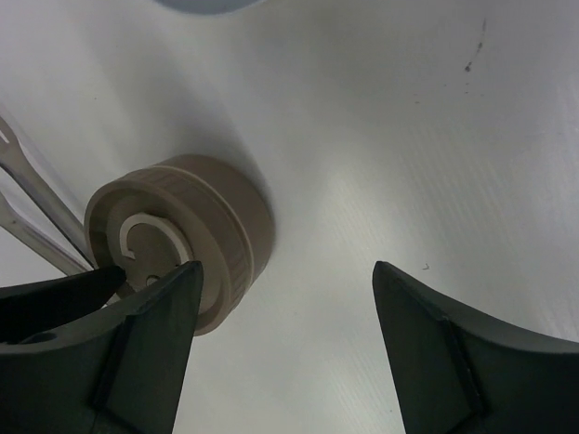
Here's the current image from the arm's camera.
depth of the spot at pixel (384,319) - 132 millimetres.
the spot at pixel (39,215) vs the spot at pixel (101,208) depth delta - 156 millimetres.
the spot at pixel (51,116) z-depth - 322 millimetres.
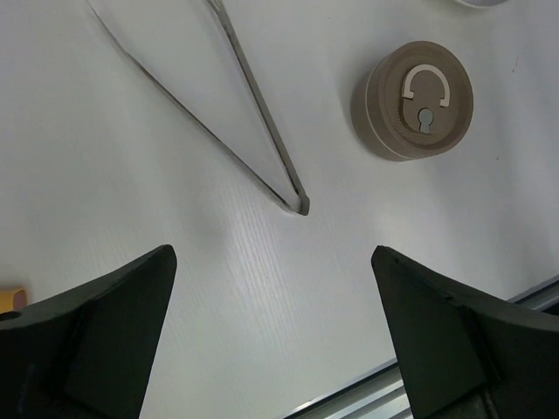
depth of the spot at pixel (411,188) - 408 millimetres.
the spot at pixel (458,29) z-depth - 427 millimetres.
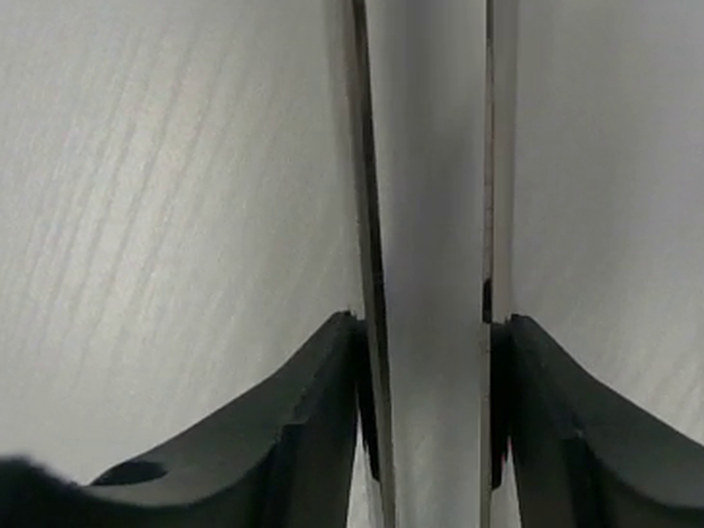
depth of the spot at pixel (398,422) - 156 millimetres.
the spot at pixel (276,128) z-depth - 141 millimetres.
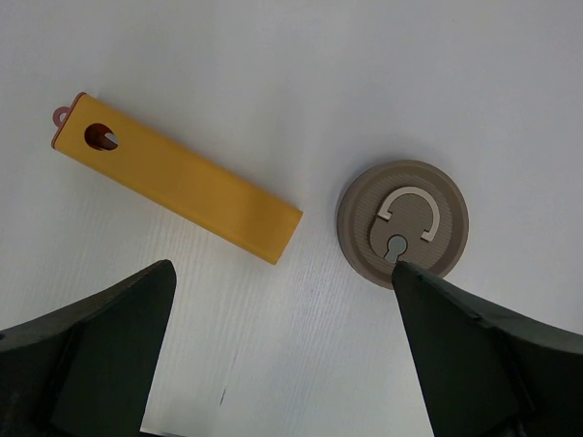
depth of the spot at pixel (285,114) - 331 millimetres.
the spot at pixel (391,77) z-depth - 340 millimetres.
